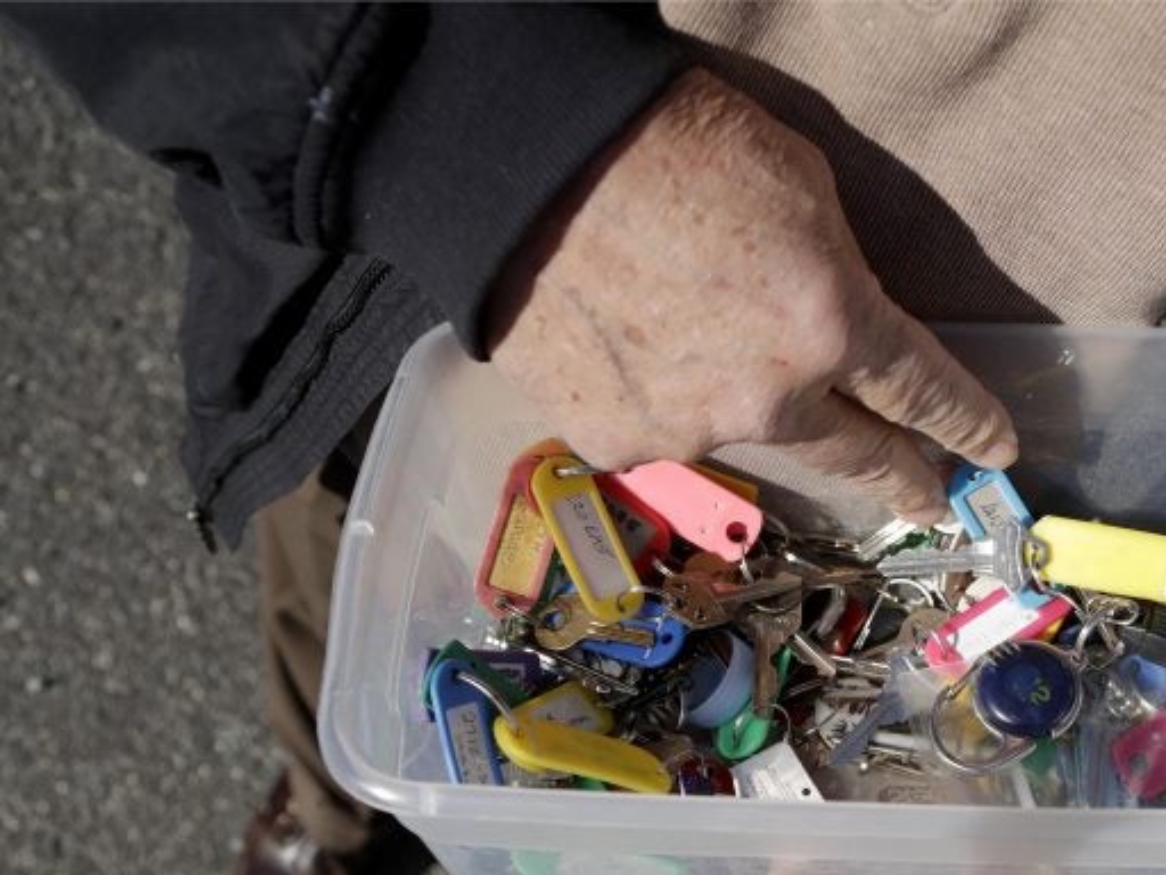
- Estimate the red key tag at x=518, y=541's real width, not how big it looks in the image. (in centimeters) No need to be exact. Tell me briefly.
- Around 2 cm, I'd say.
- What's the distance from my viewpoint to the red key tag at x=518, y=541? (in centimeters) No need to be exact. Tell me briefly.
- Maybe 66 cm.
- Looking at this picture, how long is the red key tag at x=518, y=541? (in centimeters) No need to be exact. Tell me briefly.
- Approximately 5 cm.
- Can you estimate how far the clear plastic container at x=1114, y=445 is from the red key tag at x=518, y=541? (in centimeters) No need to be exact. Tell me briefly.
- Somewhere around 18 cm.
